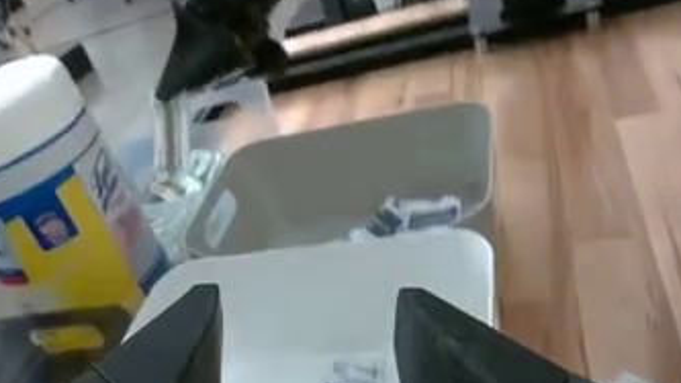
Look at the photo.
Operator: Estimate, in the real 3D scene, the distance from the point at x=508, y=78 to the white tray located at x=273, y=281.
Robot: Around 368 mm, point to point.
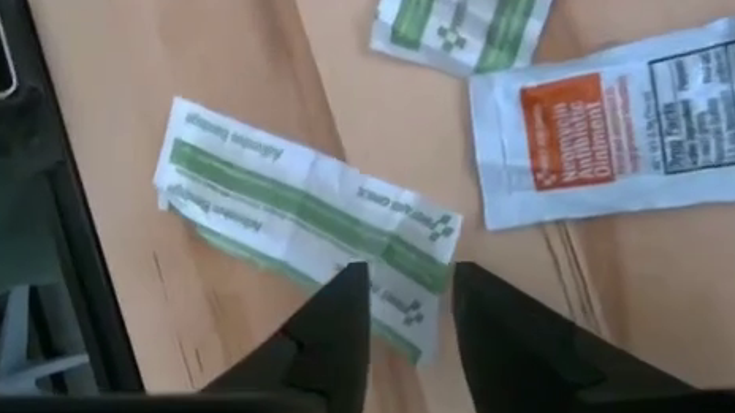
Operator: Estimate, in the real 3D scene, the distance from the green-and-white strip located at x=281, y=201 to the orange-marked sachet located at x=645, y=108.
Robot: Around 82 mm, point to point.
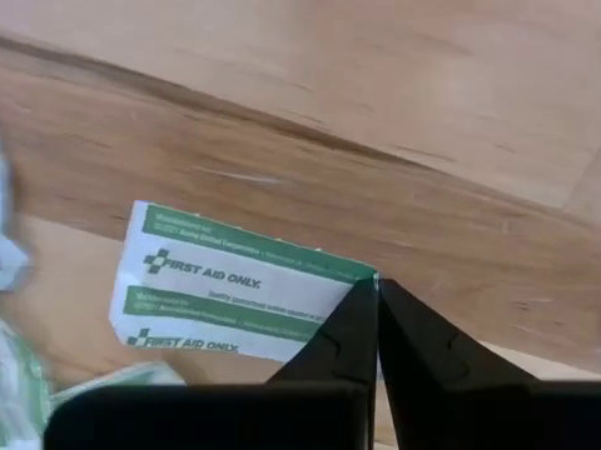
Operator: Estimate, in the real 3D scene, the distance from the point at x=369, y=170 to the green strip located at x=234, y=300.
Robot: Around 52 mm, point to point.
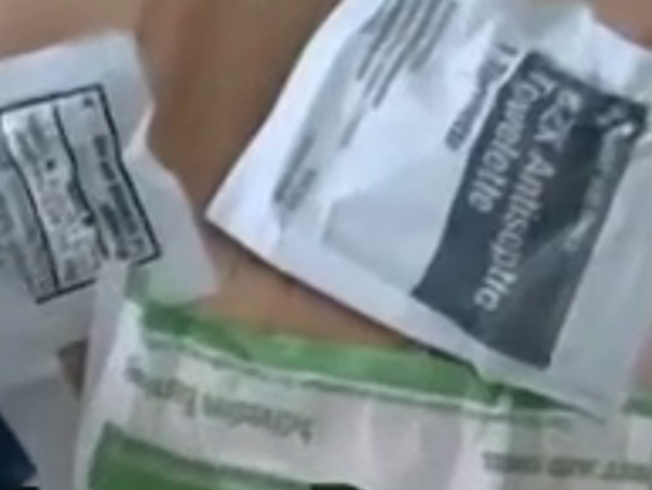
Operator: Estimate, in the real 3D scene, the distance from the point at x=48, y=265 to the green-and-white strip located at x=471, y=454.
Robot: Around 55 mm, point to point.
